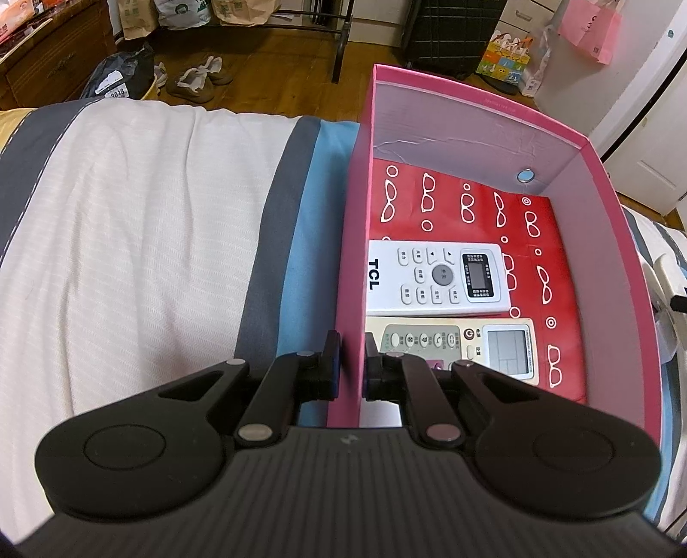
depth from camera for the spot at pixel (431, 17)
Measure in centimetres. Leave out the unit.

95.0

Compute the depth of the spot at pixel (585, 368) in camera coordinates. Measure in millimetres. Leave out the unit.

203

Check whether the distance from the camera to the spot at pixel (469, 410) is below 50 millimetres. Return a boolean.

false

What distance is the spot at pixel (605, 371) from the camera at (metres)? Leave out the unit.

0.180

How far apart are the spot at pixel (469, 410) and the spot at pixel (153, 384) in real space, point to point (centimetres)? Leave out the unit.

19.8

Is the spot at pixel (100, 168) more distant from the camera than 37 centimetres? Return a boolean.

false

